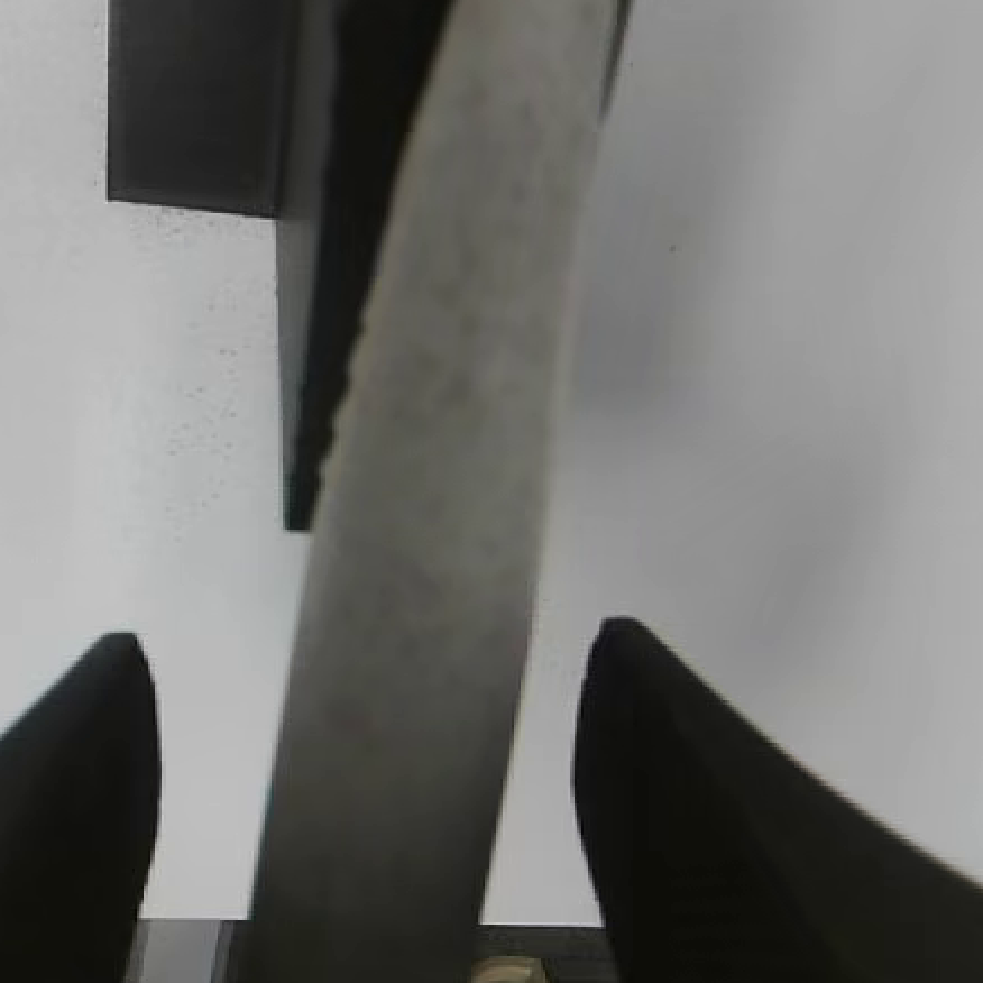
**Question:** Please give the horizontal and the vertical move that line up the jaws with the knife handle at (438, 438). No need to be exact.
**Answer:** right 0 cm, up 5 cm

